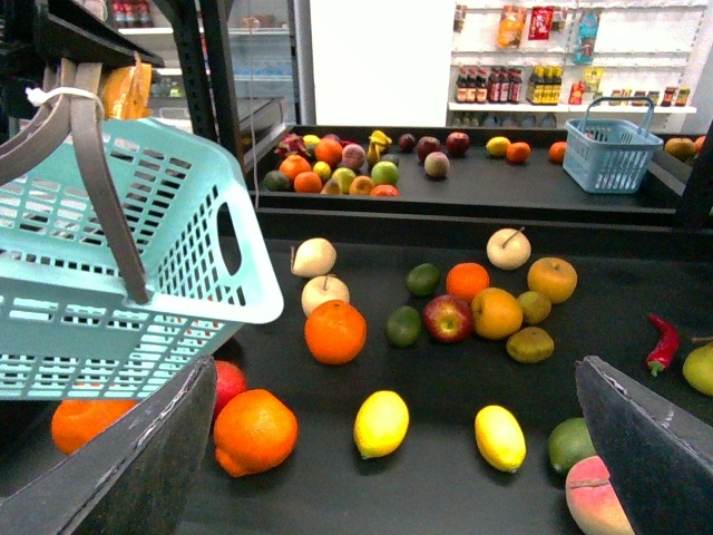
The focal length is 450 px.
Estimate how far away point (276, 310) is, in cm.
38.9
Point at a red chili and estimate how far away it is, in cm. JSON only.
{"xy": [660, 359], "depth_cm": 71.7}
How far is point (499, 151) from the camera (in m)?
1.884
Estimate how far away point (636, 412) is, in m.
0.081
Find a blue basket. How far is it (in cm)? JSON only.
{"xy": [609, 151], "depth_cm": 146.2}
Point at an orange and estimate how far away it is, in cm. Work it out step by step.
Position in the image: (256, 426)
Opposite edges: (221, 466), (283, 404)
Size in the image = sqrt((283 - 221)^2 + (466 - 404)^2) = 88 px
Actual size ≈ 9.9 cm
Distance from the camera = focal length * actual size / size in the image = 450 * 9.9 / 88 = 50.6 cm
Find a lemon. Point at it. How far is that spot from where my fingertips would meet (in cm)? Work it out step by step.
Where the fingertips would meet: at (391, 372), depth ≈ 10.0 cm
Lemon: at (382, 417), depth ≈ 54.4 cm
Forward = object depth - fingertip depth = 54.4 - 10.0 = 44.4 cm
Right of the fingertips ≈ 2.4 cm
Down from the fingertips ≈ 15.5 cm
Straight-line distance = sqrt(forward^2 + right^2 + down^2) = sqrt(44.4^2 + 2.4^2 + 15.5^2) = 47.1 cm
